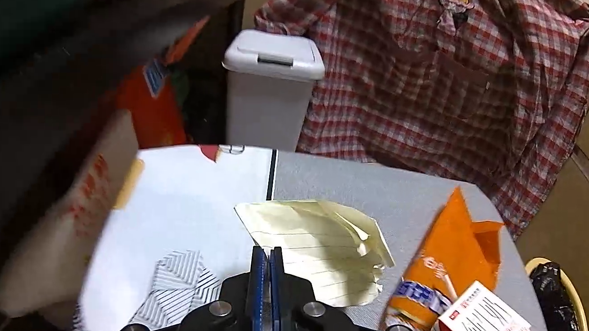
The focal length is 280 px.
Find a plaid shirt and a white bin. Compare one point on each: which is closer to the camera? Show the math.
Plaid shirt: at (458, 58), depth ≈ 52.8 cm
White bin: at (273, 74), depth ≈ 47.1 cm
Comparison: 47.1 < 52.8
Closer to the camera: white bin
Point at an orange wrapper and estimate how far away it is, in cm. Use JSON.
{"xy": [458, 252], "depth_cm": 22.0}
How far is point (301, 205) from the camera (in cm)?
14.2
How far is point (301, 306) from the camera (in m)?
0.081
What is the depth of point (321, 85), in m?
0.685
